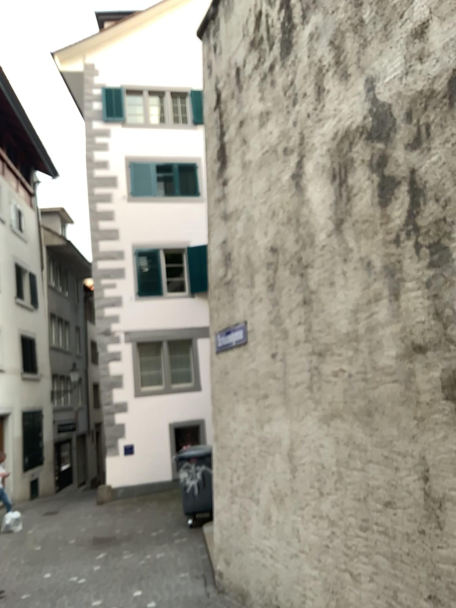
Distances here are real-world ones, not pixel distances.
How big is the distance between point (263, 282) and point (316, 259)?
100 cm

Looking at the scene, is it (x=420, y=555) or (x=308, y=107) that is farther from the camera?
(x=308, y=107)

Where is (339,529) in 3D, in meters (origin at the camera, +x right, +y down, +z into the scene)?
(0.77, 1.58, 3.55)

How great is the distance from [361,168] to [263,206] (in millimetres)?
1616

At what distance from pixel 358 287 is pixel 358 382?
64 centimetres

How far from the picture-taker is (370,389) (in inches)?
130

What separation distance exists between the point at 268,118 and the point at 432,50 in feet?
7.43

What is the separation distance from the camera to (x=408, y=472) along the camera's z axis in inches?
116

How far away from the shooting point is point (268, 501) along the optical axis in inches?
179

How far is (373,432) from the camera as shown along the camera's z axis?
10.7ft

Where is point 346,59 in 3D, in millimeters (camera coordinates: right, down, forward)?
(839, -1729, 3643)

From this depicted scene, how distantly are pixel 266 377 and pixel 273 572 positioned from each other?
1661 mm

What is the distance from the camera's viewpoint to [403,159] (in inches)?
119

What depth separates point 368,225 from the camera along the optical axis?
334cm

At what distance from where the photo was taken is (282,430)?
4.38m

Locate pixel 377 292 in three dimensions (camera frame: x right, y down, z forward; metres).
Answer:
(0.94, -0.06, 3.25)

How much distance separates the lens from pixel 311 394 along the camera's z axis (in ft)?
13.0

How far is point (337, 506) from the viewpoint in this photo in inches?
141

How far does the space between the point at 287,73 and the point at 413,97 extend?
6.27ft
